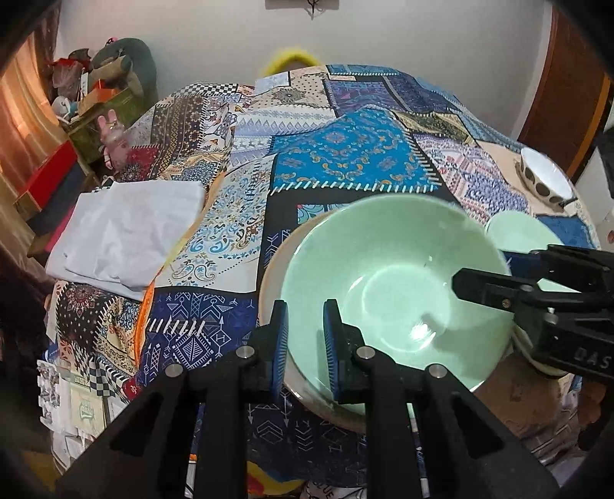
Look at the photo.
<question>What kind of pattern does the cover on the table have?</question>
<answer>It has a patchwork pattern made of many differently printed patches, many of them blue.</answer>
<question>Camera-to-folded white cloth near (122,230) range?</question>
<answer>The folded white cloth near (122,230) appears at a camera distance of 40.0 centimetres.</answer>
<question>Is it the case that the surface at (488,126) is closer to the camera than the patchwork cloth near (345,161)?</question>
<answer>no</answer>
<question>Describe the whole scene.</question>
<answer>A black gripper is reaching toward a large pale green bowl on a surface covered with a colourful patchwork cloth. A folded white cloth lies on the left, and more dishes sit on the right. Behind them is a plain pale wall, with assorted items piled in the left corner.</answer>
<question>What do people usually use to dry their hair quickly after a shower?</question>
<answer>A hair dryer</answer>
